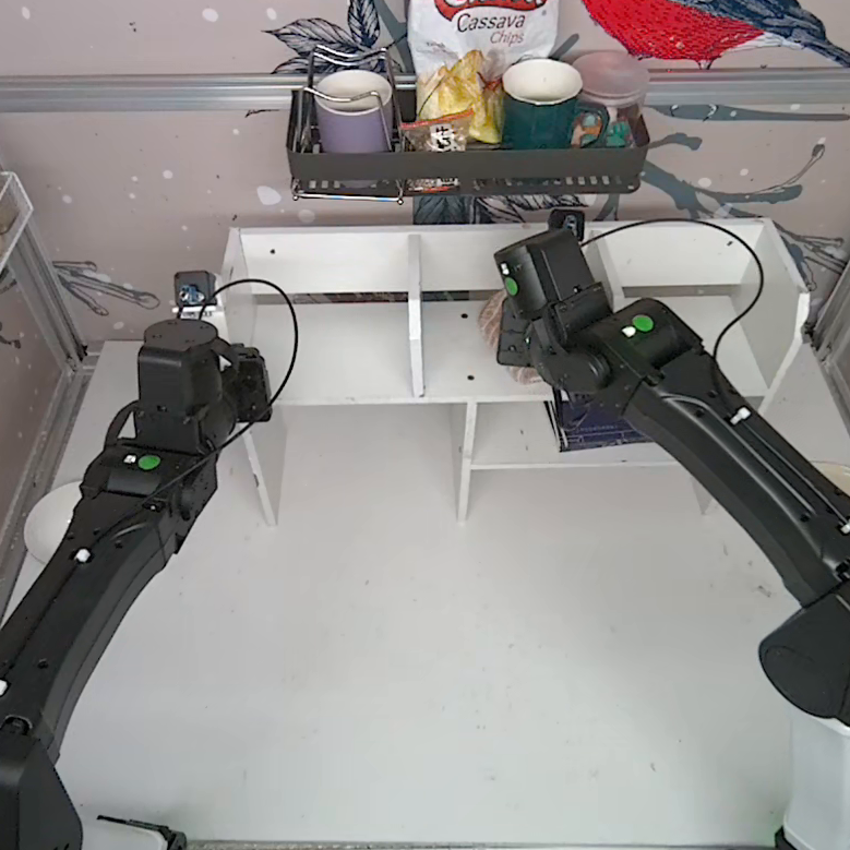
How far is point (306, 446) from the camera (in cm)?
111.4
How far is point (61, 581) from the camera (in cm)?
50.0
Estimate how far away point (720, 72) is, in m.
0.967
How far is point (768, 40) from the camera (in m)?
0.949
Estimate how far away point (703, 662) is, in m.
0.910
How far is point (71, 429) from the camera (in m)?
1.149
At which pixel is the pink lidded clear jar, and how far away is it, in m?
(614, 81), 0.863 m
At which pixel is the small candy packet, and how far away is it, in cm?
(447, 133), 85.9 cm
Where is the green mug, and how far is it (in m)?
(541, 103), 0.807 m
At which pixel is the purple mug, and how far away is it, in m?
(351, 104), 0.815 m
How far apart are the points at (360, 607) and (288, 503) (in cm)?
17.5
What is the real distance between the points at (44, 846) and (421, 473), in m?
0.704
